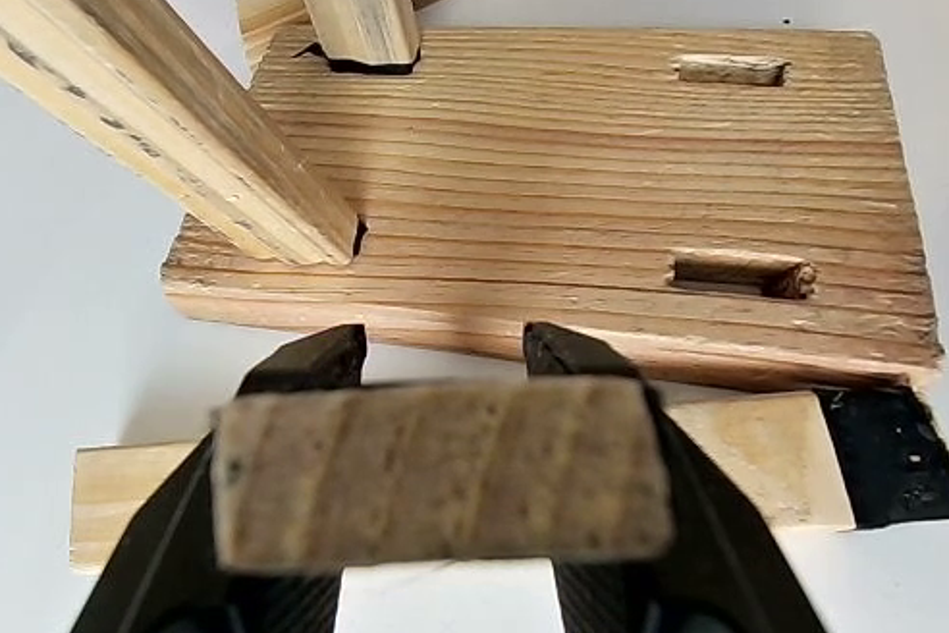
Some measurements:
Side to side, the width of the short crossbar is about 1.7 centimeters.
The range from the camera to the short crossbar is 5.7 centimeters.
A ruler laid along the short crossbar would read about 4.5 centimeters.
